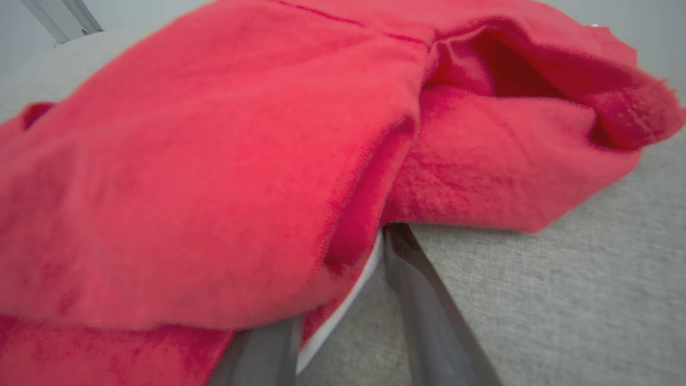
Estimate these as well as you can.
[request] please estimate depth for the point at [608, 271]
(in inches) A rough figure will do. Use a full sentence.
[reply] The z-distance from the camera to the point at [608, 271] is 3 in.
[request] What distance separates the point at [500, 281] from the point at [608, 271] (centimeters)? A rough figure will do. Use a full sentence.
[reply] Measured in 3D, the distance from the point at [500, 281] to the point at [608, 271] is 4 cm.
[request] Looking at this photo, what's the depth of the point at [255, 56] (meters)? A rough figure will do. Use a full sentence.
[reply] Measured from the camera, the point at [255, 56] is 0.08 m away.
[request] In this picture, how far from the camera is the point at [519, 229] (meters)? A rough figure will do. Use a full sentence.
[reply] Looking through the camera, the point at [519, 229] is about 0.09 m away.
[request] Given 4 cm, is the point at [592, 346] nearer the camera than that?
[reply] no
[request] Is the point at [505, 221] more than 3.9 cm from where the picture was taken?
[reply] yes
